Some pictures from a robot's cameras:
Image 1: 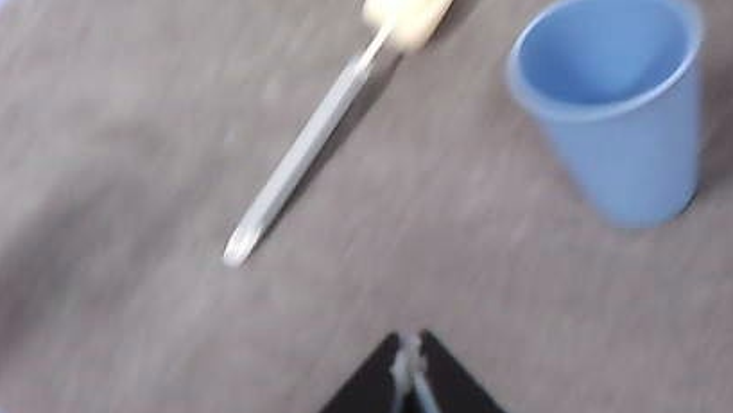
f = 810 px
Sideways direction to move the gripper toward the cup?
right

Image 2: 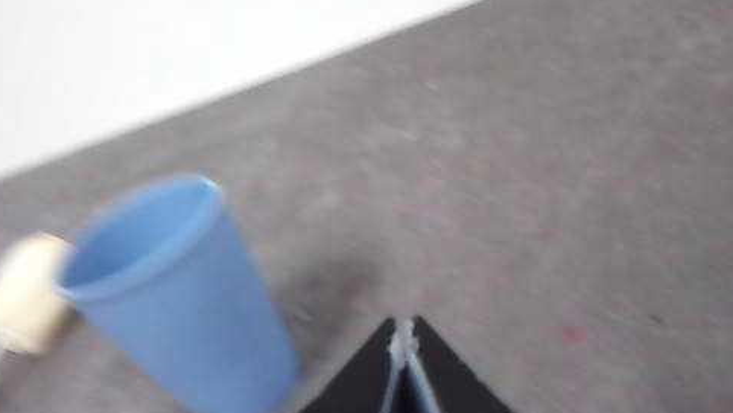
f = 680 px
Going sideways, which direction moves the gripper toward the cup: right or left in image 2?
left

